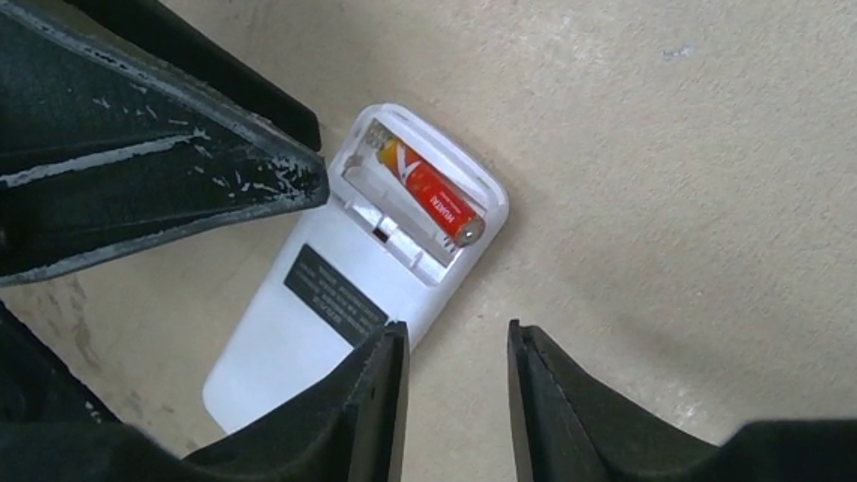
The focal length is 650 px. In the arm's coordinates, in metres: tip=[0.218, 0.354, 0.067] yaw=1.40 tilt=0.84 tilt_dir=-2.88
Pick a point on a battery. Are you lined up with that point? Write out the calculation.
Battery: at (420, 179)
Where the gripper would land if it went straight down: (534, 290)
Offset right in the image ≈ -0.027 m
Offset up in the image ≈ 0.034 m
Image right, in the arm's axes = (cos(yaw), sin(yaw)) = (cos(1.40), sin(1.40)) = (0.170, 0.985)
Image up, in the arm's axes = (-sin(yaw), cos(yaw)) = (-0.985, 0.170)
Move = offset right × image right + offset up × image up = -0.027 × (0.170, 0.985) + 0.034 × (-0.985, 0.170) = (-0.038, -0.021) m
Target = tip + move = (0.218, 0.354) + (-0.038, -0.021) = (0.180, 0.333) m
Distance to move = √((-0.038)² + (-0.021)²) = 0.043 m
Lined up (within 0.02 m)? 0.043 ≥ 0.02, so no
